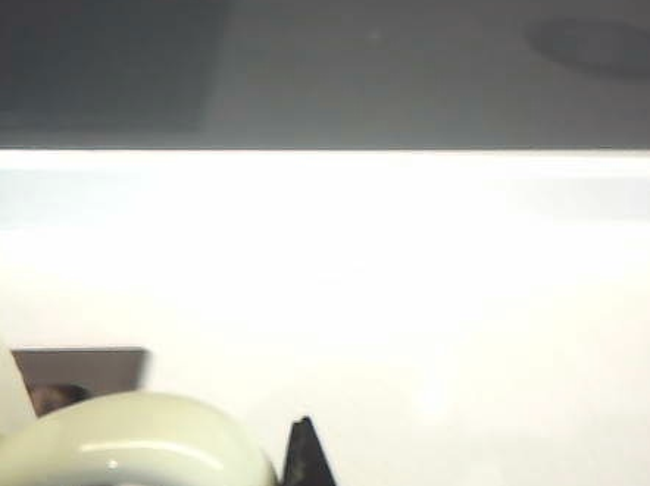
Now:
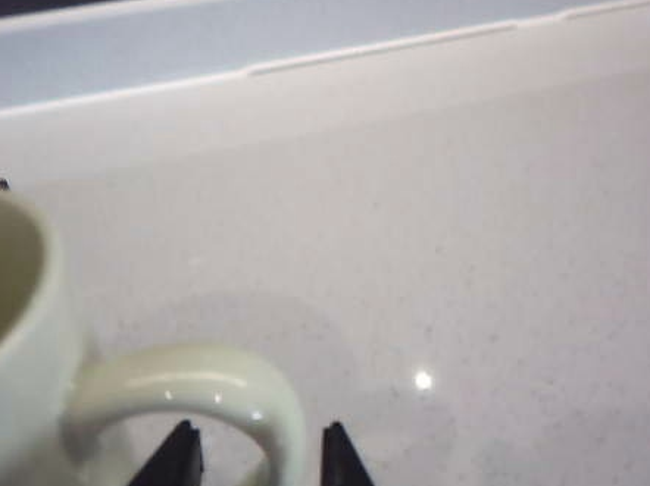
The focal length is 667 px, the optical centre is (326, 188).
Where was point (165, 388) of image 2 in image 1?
moved
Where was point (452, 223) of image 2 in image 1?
out of view
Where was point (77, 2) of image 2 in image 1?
[241, 145]
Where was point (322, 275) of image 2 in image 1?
out of view
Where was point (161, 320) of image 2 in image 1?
out of view
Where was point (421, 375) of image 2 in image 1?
out of view
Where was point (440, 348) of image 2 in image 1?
out of view
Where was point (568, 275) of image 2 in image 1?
out of view
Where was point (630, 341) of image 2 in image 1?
out of view
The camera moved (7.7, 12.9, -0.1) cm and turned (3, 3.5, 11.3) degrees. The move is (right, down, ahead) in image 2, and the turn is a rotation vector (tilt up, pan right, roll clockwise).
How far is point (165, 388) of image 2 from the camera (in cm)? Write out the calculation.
Match in image 1: it moved, so can't triangulate
Depth ≈ 10.8 cm
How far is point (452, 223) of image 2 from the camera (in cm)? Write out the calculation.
Match in image 1: out of view, so can't triangulate
Depth ≈ 27.8 cm
